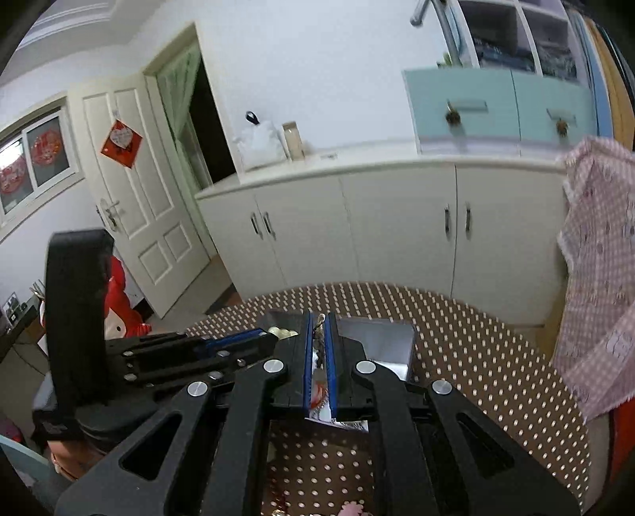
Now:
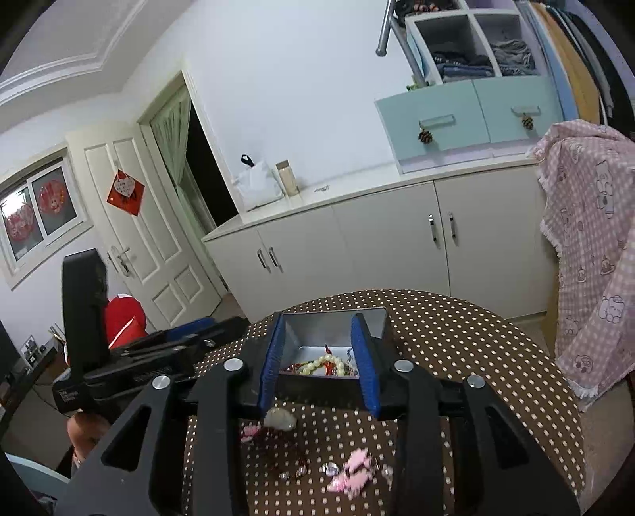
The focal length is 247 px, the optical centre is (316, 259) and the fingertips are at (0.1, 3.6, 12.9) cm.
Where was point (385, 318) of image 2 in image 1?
[413, 335]
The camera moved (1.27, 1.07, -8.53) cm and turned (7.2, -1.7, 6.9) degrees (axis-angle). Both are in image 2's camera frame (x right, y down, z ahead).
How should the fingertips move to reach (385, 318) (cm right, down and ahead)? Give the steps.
Match in image 1: (413, 335)
Lens distortion: too large to triangulate
Depth by eye: about 24.1 cm
Right of the camera: about 7.1 cm
Down from the camera: about 6.0 cm
From the fingertips = (right, down, depth) - fingertips = (7.1, 6.0, 24.1) - (0.1, 3.6, 12.9) = (7.0, 2.4, 11.2) cm
Between the fingers? no
